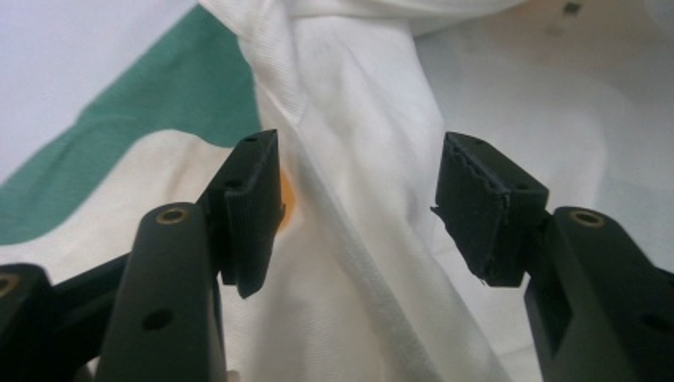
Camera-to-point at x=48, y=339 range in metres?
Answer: 0.058
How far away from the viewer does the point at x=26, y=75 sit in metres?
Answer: 0.224
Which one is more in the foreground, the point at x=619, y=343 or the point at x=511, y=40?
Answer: point at x=619, y=343
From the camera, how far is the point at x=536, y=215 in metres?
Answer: 0.072
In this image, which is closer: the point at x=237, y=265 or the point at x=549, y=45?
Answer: point at x=237, y=265
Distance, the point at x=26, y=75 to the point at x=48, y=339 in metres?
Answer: 0.247
